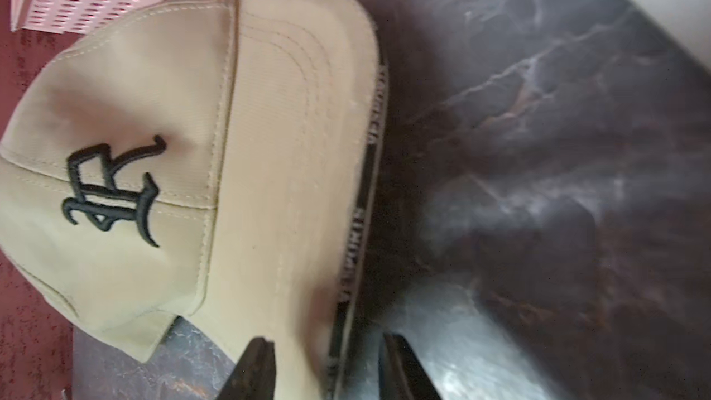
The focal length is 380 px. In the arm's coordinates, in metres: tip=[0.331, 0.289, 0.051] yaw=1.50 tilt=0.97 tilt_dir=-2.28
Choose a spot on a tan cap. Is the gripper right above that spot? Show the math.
Tan cap: at (185, 164)
Going straight down, the gripper lands at: (415, 318)
Gap right in the image ≈ -0.080 m
Gap up in the image ≈ 0.045 m
Image right, in the arm's axes = (cos(yaw), sin(yaw)) = (cos(1.50), sin(1.50)) = (0.071, 0.997)
Image up, in the arm's axes = (-sin(yaw), cos(yaw)) = (-0.997, 0.071)
Move = gap right · image right + gap up · image up = -0.080 · (0.071, 0.997) + 0.045 · (-0.997, 0.071) = (-0.051, -0.077) m
Goal = tip + move = (0.331, 0.289) + (-0.051, -0.077) = (0.280, 0.212) m
Distance to move = √((-0.051)² + (-0.077)²) = 0.092 m
Lined up (within 0.02 m)? 0.092 ≥ 0.02, so no
